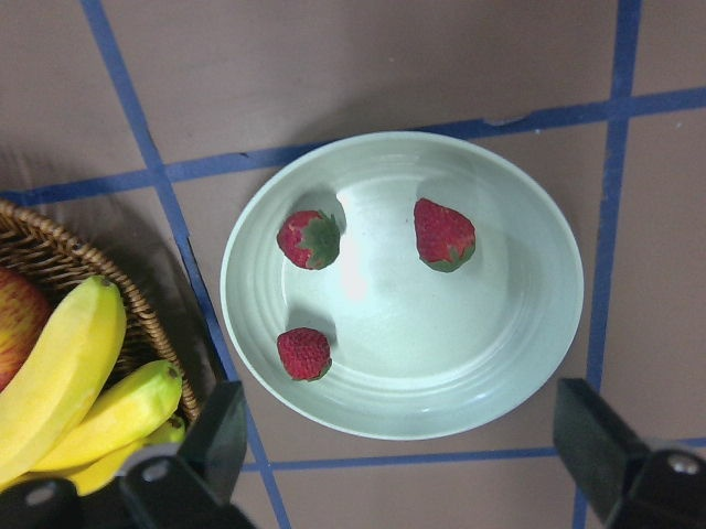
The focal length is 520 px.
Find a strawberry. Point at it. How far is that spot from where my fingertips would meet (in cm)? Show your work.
Where the fingertips would meet: at (398, 388), depth ≈ 15.9 cm
Strawberry: at (445, 231), depth ≈ 25.1 cm
Ahead = object depth - fingertip depth = 25.1 - 15.9 = 9.2 cm
Right of the fingertips ≈ 2.9 cm
Down from the fingertips ≈ -5.4 cm
Straight-line distance = √(ahead² + right² + down²) = √(9.2² + 2.9² + (-5.4)²) = 11.1 cm
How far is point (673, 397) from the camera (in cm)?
33.3
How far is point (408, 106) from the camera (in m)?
0.25
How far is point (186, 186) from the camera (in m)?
0.28
